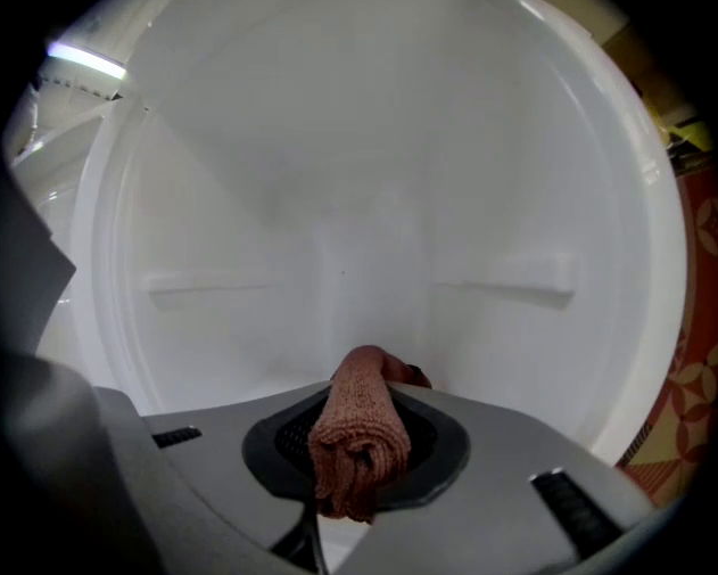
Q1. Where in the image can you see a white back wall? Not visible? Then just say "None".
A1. (333, 226)

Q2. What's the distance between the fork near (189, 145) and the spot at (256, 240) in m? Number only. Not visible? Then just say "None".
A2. None

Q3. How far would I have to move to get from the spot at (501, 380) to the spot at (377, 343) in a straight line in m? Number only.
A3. 0.156

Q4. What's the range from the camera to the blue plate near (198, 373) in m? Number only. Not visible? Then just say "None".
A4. None

